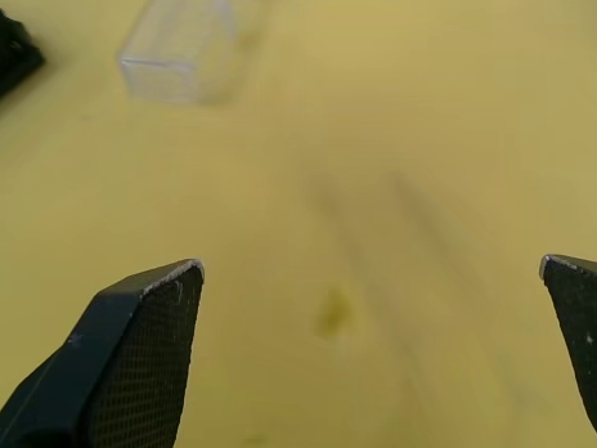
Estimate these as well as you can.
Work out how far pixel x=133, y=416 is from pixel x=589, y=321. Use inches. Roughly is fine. 3
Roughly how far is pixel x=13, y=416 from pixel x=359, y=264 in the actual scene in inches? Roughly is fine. 5
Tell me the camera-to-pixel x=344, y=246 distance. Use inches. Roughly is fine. 8
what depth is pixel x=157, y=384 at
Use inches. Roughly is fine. 3
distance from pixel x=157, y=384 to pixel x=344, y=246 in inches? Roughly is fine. 5
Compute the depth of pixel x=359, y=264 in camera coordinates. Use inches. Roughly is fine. 7
